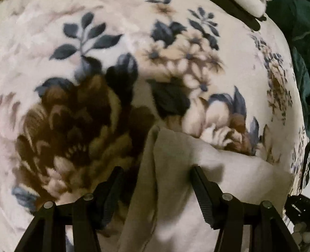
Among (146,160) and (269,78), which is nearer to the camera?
(146,160)

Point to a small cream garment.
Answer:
(193, 196)

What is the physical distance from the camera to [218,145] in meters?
0.168

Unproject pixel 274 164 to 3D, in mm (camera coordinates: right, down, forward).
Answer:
(265, 83, 229)

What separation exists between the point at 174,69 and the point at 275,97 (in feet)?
0.861

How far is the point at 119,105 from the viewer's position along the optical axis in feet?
0.410

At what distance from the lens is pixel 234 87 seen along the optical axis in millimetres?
181

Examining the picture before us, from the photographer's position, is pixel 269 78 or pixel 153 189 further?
pixel 269 78

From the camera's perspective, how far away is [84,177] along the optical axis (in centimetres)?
11.1

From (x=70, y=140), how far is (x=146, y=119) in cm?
7.1

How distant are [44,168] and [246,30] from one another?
396 mm

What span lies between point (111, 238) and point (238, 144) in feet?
0.675

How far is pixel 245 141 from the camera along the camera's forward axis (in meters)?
0.190

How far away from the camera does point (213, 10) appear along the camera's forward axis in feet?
0.584

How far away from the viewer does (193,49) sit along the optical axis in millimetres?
157

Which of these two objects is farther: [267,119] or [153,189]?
[267,119]

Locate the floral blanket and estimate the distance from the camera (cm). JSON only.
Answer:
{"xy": [80, 102], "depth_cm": 11.3}

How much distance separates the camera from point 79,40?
0.112m

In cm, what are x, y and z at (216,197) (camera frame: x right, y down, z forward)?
(3.8, 4.4, 7.6)
